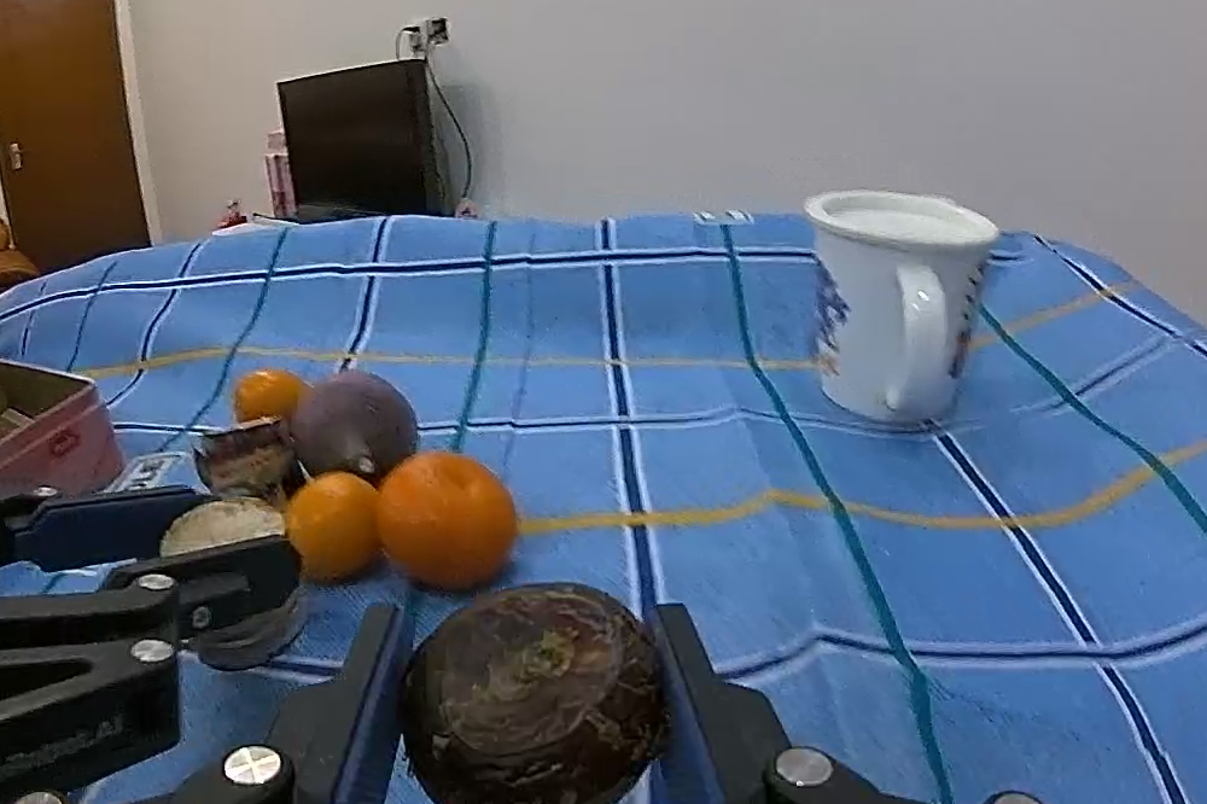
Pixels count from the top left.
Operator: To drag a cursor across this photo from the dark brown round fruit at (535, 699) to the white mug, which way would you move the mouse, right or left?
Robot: right
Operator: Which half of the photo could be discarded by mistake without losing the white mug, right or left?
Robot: left
